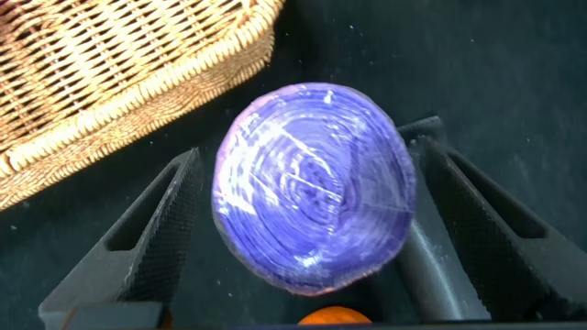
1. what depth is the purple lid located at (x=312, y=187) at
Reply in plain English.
It's 8.5 cm away.
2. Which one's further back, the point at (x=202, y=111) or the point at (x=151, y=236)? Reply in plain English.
It would be the point at (x=202, y=111).
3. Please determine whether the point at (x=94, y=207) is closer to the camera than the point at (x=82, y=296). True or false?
false
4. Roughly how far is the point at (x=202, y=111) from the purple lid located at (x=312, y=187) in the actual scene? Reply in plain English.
My estimate is 13.2 cm.
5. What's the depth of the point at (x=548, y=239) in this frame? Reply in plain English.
7.0 cm.
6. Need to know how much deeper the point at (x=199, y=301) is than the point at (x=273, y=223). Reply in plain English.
It's 10.9 cm deeper.
